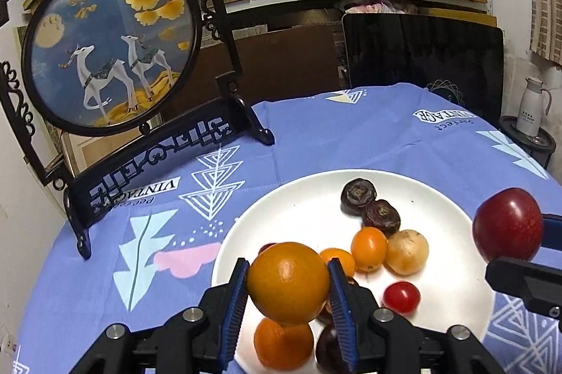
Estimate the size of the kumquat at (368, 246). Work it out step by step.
Real span ≈ 4.2 cm
Edges: (368, 226), (368, 273)
Span in the image = 273 − 226 = 47 px
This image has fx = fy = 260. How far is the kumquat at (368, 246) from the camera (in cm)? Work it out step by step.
Distance = focal length × real span ÷ span in the image = 260 × 4.2 ÷ 47 = 23.2 cm
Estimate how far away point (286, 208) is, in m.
0.295
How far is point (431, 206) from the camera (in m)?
0.256
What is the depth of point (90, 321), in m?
0.227
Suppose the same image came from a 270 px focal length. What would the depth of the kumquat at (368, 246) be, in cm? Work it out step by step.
Distance = focal length × real span ÷ span in the image = 270 × 4.2 ÷ 47 = 24.1 cm
